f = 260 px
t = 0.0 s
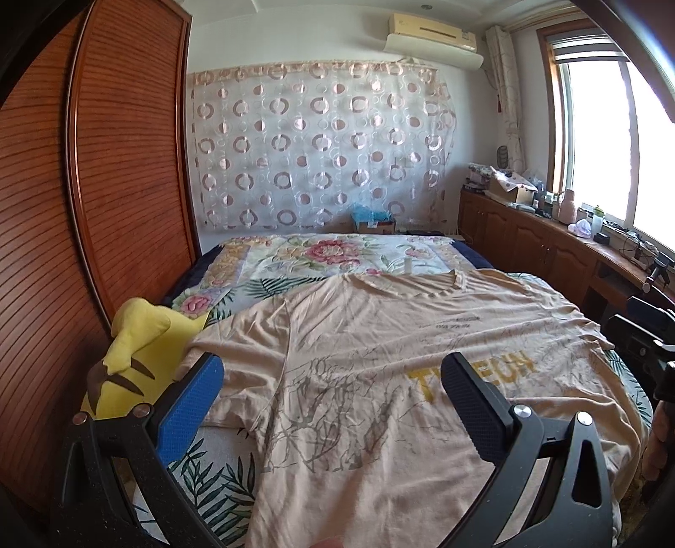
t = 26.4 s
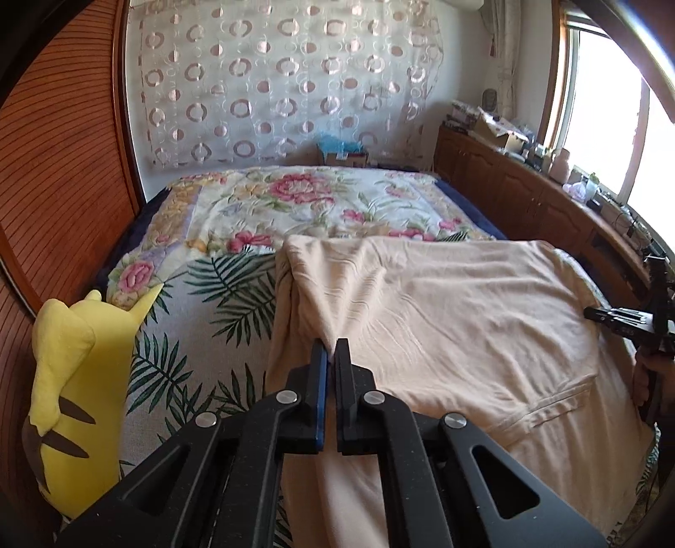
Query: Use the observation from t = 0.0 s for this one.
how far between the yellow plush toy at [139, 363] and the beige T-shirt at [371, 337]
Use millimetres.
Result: 420 millimeters.
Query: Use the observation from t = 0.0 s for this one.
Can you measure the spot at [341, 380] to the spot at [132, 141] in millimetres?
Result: 982 millimeters.
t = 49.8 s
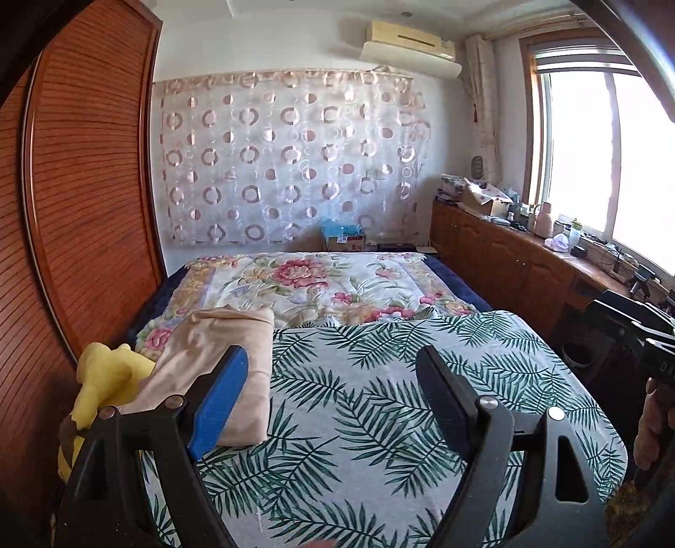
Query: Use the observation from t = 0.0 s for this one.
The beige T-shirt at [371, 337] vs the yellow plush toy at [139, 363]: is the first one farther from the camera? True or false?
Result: False.
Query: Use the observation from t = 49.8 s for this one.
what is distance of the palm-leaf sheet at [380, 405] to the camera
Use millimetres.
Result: 294 millimeters.
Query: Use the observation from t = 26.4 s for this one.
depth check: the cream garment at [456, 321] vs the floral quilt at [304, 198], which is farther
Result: The floral quilt.
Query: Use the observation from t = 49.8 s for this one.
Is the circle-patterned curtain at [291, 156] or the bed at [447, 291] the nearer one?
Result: The bed.
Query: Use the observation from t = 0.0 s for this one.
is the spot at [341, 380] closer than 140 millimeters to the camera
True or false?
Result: False.
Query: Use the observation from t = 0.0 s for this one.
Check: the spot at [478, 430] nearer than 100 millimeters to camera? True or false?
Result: True.
